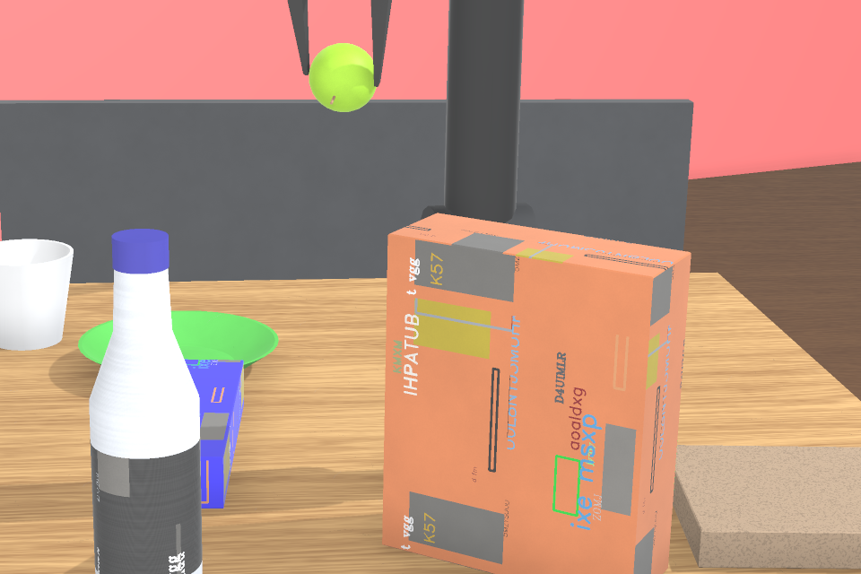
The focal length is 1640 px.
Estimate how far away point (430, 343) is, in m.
0.99
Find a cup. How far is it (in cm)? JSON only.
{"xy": [33, 292], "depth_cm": 137.0}
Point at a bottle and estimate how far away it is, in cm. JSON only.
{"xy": [144, 425], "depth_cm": 87.4}
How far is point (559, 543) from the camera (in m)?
0.98
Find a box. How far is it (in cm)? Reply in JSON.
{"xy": [531, 397], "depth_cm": 96.8}
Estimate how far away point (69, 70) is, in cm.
425.8
